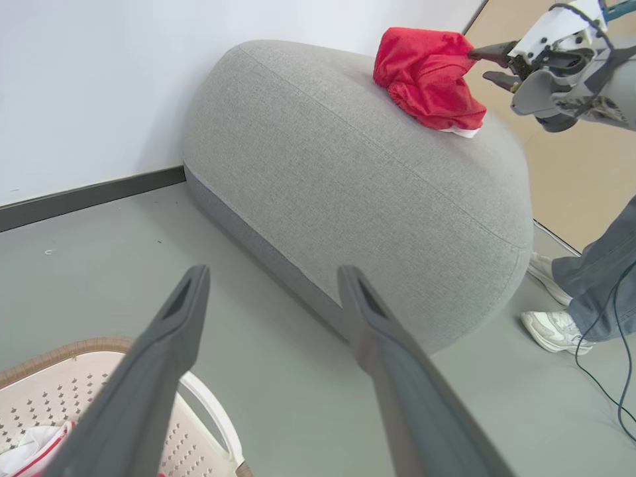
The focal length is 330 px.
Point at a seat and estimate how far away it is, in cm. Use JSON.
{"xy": [353, 179], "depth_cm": 42.2}
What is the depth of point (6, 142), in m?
0.40
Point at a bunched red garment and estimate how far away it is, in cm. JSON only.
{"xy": [426, 73], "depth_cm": 42.6}
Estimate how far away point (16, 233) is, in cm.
48.3
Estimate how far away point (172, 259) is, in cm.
57.2
